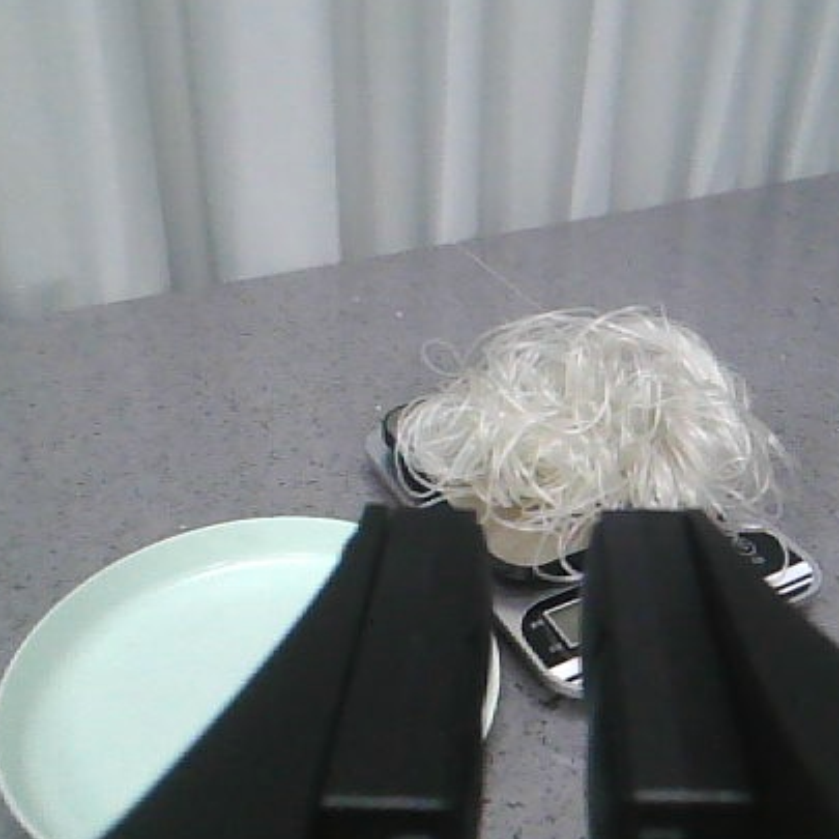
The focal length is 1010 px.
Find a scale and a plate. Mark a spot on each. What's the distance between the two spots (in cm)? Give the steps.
Scale: pixel (535, 614), depth ~ 42.4 cm
Plate: pixel (146, 651), depth ~ 41.5 cm
Gap in the image plane ~ 15.8 cm
Depth gap = 42.4 - 41.5 = 0.9 cm
Distance = sqrt(gap in the image plane**2 + depth gap**2) = sqrt(15.8**2 + 0.9**2) = 15.8 cm
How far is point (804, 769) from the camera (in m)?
0.07
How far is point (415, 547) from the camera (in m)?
0.10
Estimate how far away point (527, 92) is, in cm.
83.1
